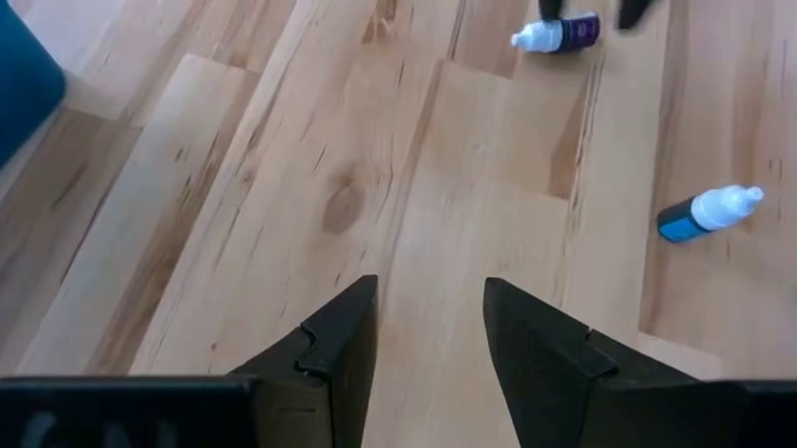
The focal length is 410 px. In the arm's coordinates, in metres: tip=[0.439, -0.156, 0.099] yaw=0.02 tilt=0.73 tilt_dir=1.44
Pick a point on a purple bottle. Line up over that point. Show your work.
Purple bottle: at (556, 30)
Going straight down, the gripper lands at: (401, 334)
Offset right in the picture ~ 0.081 m
Offset up in the picture ~ 0.159 m
Picture right, in the arm's axes = (cos(yaw), sin(yaw)) = (cos(0.02), sin(0.02)) = (1.000, 0.020)
Picture up, in the arm's axes = (-sin(yaw), cos(yaw)) = (-0.020, 1.000)
Move = offset right * picture right + offset up * picture up = 0.081 * (1.000, 0.020) + 0.159 * (-0.020, 1.000) = (0.078, 0.161) m
Target = tip + move = (0.439, -0.156) + (0.078, 0.161) = (0.517, 0.005) m
Distance to move = sqrt(0.078**2 + 0.161**2) = 0.179 m
Lined up already (within 0.02 m)? 0.179 >= 0.02, so no
